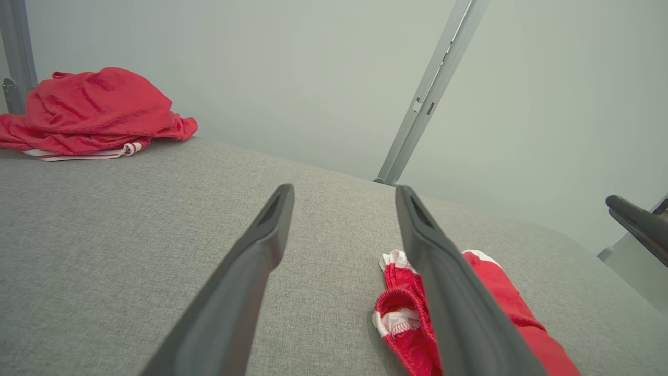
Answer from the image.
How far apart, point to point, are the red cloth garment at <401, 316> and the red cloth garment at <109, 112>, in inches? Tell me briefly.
Straight line: 15.5 in.
